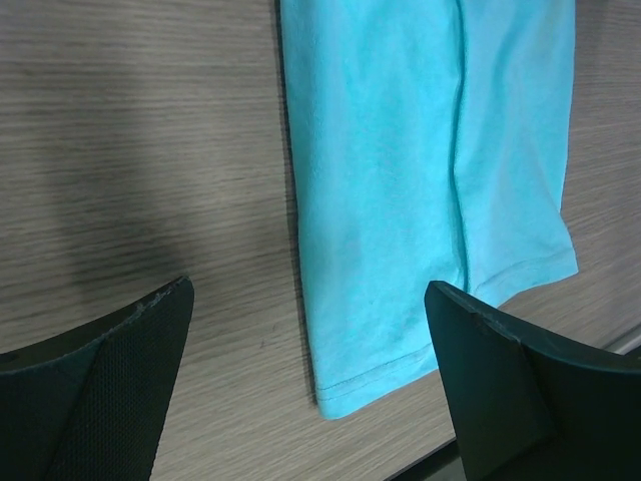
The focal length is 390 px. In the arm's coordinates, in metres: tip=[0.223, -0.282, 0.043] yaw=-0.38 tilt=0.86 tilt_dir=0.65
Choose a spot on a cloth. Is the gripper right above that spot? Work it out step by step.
Cloth: pixel (428, 107)
Spot straight below the gripper: (277, 274)
Error right in the image: about 0.081 m
Error up in the image: about 0.078 m
Image right, in the arm's axes = (cos(yaw), sin(yaw)) = (cos(-0.38), sin(-0.38)) = (0.929, -0.371)
Image up, in the arm's axes = (-sin(yaw), cos(yaw)) = (0.371, 0.929)
Move = error right * image right + error up * image up = 0.081 * (0.929, -0.371) + 0.078 * (0.371, 0.929) = (0.104, 0.042) m
New position = tip + move = (0.223, -0.282) + (0.104, 0.042) = (0.327, -0.240) m
Length of the move = sqrt(0.104^2 + 0.042^2) = 0.112 m
Lined up (within 0.02 m)? 0.112 >= 0.02, so no
